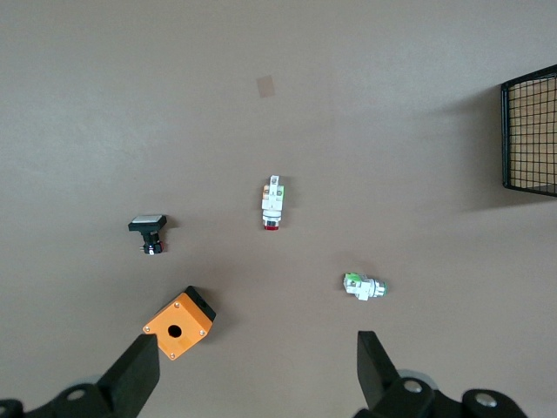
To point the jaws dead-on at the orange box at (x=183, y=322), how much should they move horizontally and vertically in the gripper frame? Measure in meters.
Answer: 0.141 meters to the left, 0.137 meters down
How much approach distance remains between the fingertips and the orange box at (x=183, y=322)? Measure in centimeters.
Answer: about 34.3 centimeters
